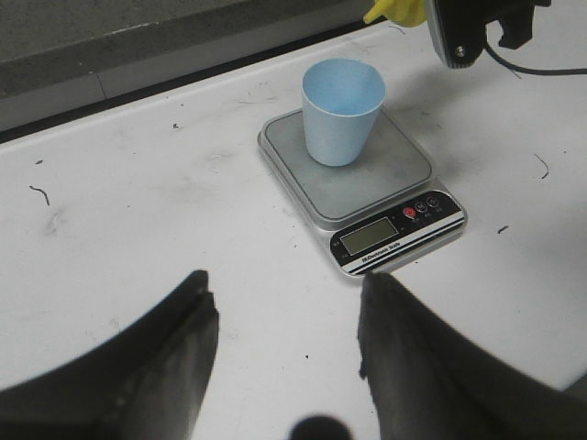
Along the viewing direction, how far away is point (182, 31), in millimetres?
From the lens, point (182, 31) is about 498 millimetres away.
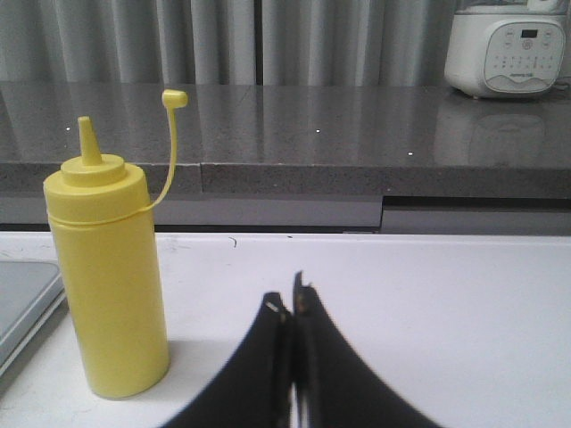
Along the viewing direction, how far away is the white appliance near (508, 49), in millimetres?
From the lens, the white appliance near (508, 49) is about 791 millimetres away.
